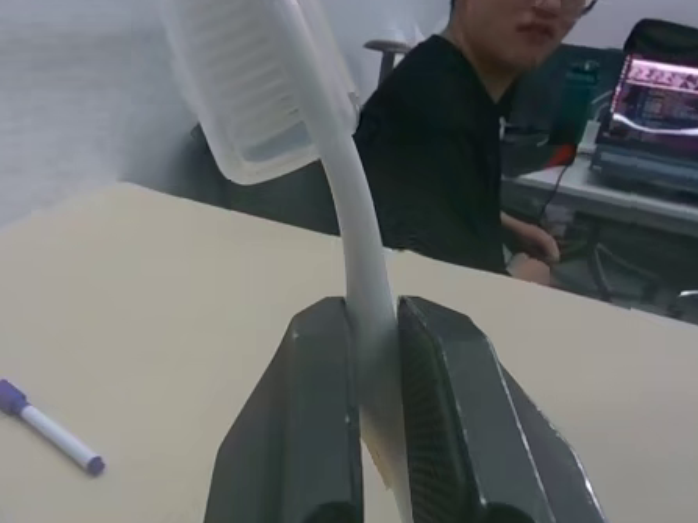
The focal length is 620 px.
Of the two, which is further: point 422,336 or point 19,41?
point 19,41

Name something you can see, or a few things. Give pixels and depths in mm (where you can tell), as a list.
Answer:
- laptop [695,103]
- person [481,116]: 925 mm

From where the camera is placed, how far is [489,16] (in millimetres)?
903

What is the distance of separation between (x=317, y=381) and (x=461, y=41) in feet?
3.119

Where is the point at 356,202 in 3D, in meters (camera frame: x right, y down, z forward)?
(0.001, -0.009, 0.098)

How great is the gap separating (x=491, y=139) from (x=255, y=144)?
0.876 meters

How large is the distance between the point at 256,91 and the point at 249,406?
0.059 m

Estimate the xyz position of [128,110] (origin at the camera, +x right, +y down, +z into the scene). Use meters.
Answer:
(-0.294, -0.202, 0.818)

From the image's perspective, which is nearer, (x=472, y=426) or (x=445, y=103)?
(x=472, y=426)

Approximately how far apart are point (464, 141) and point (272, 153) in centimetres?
83.3

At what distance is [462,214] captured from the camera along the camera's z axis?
35.41 inches

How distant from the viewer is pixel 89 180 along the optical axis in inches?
31.06

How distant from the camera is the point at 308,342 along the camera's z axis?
7.8 centimetres

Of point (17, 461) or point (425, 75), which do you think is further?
point (425, 75)

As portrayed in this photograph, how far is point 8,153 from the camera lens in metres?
0.673

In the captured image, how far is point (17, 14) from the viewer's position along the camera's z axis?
64.9 centimetres

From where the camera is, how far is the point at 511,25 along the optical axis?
0.899m

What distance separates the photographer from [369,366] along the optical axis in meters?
0.093
